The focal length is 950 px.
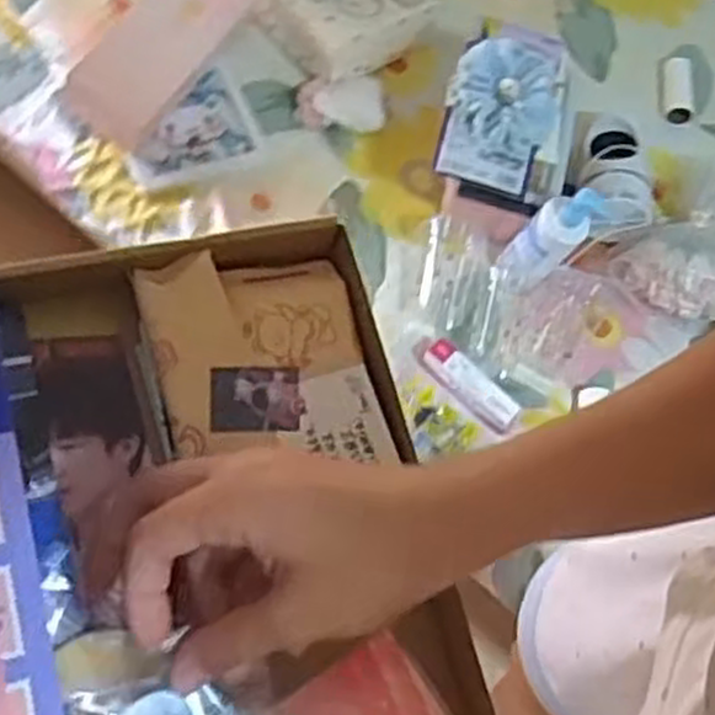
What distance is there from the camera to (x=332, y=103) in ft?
4.217

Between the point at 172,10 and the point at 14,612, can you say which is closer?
the point at 14,612

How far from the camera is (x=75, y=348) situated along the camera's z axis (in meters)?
0.459

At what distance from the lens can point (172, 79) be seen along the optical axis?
4.248 feet

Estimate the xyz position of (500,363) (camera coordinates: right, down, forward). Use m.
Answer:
(0.179, 0.007, 1.177)

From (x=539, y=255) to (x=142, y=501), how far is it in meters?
0.849

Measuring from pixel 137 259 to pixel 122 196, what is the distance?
2.806 ft

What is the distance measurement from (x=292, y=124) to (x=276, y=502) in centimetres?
104.7

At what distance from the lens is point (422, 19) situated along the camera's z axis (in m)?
1.345

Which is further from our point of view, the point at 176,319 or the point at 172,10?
the point at 172,10

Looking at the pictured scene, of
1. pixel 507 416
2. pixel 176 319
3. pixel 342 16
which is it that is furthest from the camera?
pixel 342 16

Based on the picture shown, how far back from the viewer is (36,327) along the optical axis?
1.499ft

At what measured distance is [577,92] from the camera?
4.350 ft

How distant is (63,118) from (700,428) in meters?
1.056

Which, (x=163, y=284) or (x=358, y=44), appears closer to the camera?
(x=163, y=284)

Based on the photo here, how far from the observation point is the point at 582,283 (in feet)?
4.006

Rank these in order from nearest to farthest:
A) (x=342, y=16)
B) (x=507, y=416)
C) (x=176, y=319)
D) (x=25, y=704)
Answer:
(x=25, y=704)
(x=176, y=319)
(x=507, y=416)
(x=342, y=16)

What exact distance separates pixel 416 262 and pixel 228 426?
0.812 metres

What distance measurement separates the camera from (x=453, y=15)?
1373 millimetres

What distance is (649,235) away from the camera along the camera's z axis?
1.210m

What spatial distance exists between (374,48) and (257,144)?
0.211 meters

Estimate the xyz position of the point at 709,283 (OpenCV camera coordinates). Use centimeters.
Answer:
(44.1, -9.3, 115.4)

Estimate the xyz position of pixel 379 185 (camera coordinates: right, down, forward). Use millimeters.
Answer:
(32, -236, 1307)
